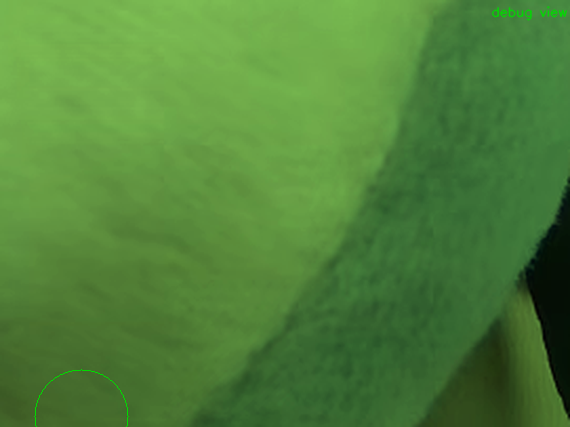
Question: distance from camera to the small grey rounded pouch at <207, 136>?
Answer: 7.1 cm

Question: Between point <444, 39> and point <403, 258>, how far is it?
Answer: 2.0 cm

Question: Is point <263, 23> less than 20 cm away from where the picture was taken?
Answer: yep

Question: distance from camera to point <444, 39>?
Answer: 7.5 cm

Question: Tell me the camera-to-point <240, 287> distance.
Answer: 7.3 cm

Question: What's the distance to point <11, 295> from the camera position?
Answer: 7.7 cm

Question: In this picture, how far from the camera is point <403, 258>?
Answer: 7.6 cm

